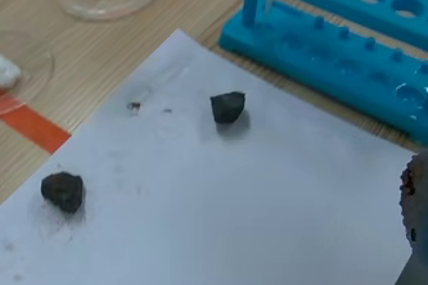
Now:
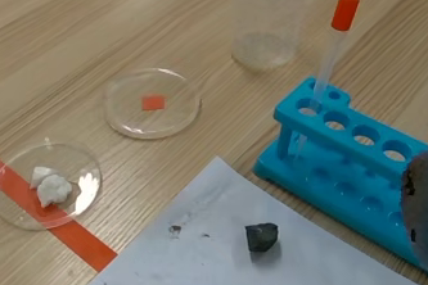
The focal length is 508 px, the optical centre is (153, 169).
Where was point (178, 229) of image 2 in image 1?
[136, 106]
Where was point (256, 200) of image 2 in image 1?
[221, 71]
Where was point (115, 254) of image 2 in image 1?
[68, 135]
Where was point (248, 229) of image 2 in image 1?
[213, 99]
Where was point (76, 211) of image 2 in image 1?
[26, 95]
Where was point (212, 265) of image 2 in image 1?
[175, 139]
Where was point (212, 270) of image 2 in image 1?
[175, 144]
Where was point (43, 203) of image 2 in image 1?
out of view
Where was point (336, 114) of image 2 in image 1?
out of view
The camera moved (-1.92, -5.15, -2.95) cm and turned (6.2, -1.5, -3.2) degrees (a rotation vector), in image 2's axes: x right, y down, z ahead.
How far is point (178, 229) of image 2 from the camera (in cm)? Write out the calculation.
Match in image 1: (136, 106)
Lens distortion: small
With the camera's turn undone = (136, 106) rotated by (-6.2, 1.5, 3.2) degrees = (151, 161)
Parallax in y = 161 - 229 = -68 px
Pixels from centre = 161 - 169 = -8 px
Depth = (focal length * move down - pixels from centre * move ahead) / parallax = (508 * (-5.15) - (-8) * (-2.95)) / (-68) = (-2616.2 - 23.6) / (-68) = -2639.8 / (-68) = 38.8 cm
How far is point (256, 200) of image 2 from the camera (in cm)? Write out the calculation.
Match in image 1: (221, 71)
Lens distortion: small
With the camera's turn undone = (221, 71) rotated by (-6.2, 1.5, 3.2) degrees = (237, 131)
Parallax in y = 131 - 200 = -69 px
Pixels from centre = 131 - 169 = -38 px
Depth = (focal length * move down - pixels from centre * move ahead) / parallax = (508 * (-5.15) - (-38) * (-2.95)) / (-69) = (-2616.2 - 112.1) / (-69) = -2728.3 / (-69) = 39.5 cm
